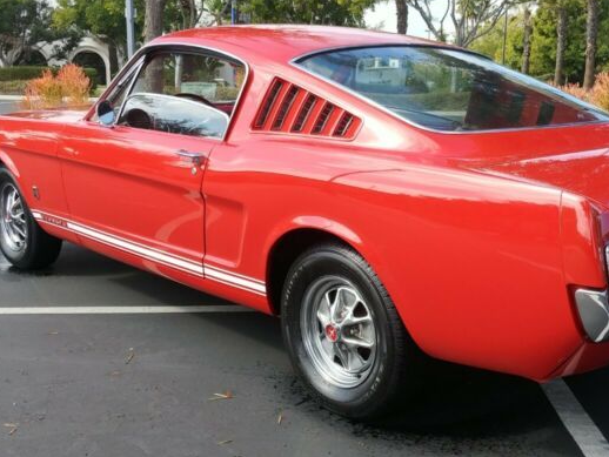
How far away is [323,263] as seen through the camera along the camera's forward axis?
3.37m

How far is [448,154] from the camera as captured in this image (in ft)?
10.2

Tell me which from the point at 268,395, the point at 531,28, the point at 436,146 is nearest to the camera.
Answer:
the point at 436,146

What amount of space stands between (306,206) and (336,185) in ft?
0.67

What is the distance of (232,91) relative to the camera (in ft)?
14.1

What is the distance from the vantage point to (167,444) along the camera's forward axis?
3.29 metres

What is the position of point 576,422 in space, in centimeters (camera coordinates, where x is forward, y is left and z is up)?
(340, -114, -82)

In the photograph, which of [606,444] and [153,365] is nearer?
[606,444]

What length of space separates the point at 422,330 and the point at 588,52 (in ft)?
117

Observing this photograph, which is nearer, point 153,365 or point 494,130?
point 494,130

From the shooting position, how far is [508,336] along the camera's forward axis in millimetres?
2758

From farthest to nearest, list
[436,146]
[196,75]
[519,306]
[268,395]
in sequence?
[196,75] > [268,395] > [436,146] > [519,306]

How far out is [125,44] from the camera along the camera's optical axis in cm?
5419

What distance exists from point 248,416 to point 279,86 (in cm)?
147

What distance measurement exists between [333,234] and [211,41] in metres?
1.52

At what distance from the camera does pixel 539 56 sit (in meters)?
57.5

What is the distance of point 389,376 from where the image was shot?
3.19m

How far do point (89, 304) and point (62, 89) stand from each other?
1172 cm

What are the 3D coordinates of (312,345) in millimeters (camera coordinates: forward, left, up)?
(3610, -34, -512)

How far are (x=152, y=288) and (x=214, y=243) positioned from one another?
1726 millimetres

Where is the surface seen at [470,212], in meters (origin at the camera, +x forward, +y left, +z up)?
(2.78, -0.56, 0.06)

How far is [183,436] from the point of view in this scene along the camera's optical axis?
3362mm
